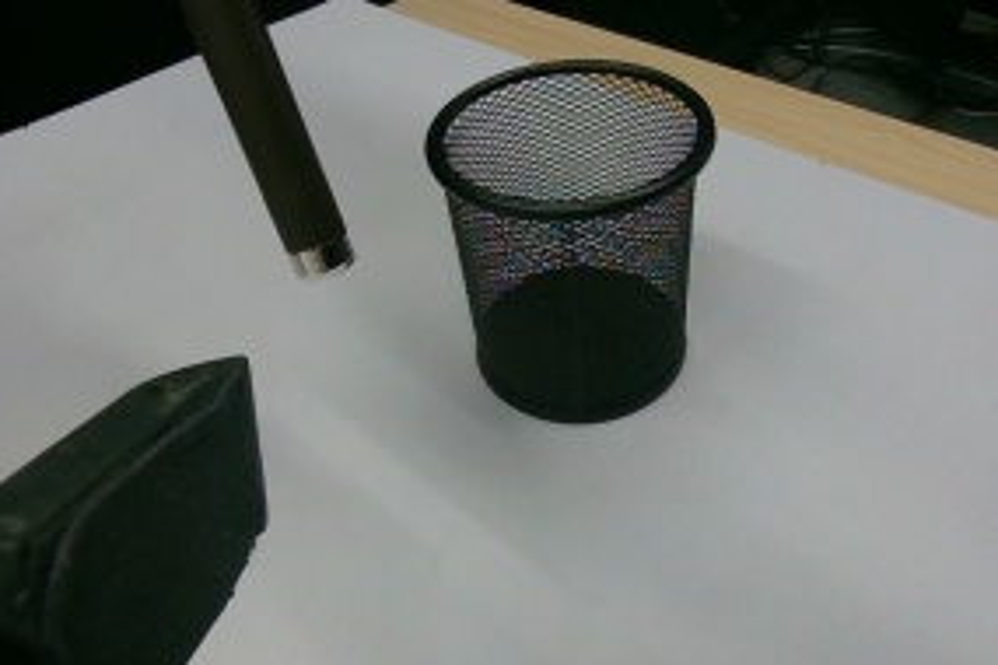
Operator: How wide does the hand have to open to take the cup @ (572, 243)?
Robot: The cup @ (572, 243): about 7.5cm.
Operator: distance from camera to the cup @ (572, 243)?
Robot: Approximately 21.9cm.
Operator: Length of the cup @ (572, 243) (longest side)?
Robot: I'd guess 12.7cm.
